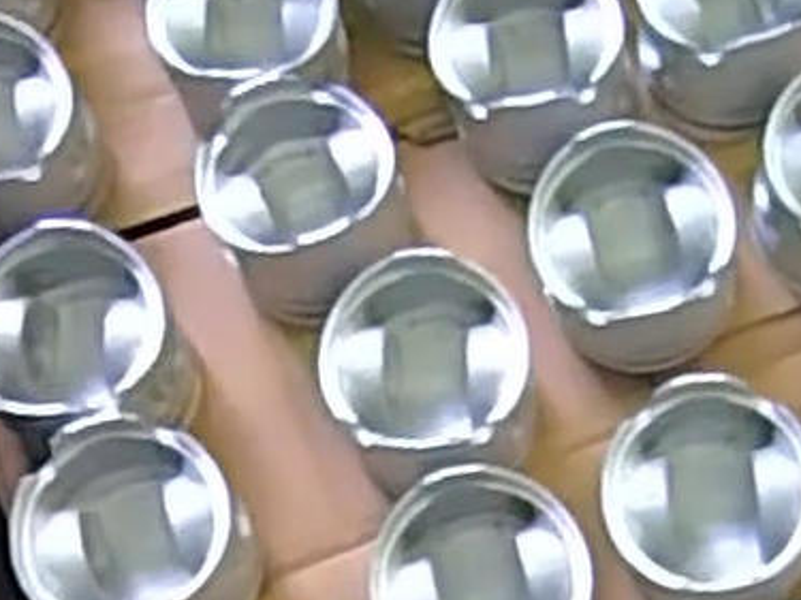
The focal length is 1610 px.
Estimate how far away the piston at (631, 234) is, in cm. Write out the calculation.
Edge pixels: (631, 120), (631, 379)
Real size: about 12.5 cm
Apparent size = 379 - 120 = 259 px
Distance from the camera = focal length * real size / apparent size = 1610 * 12.5 / 259 = 77.7 cm
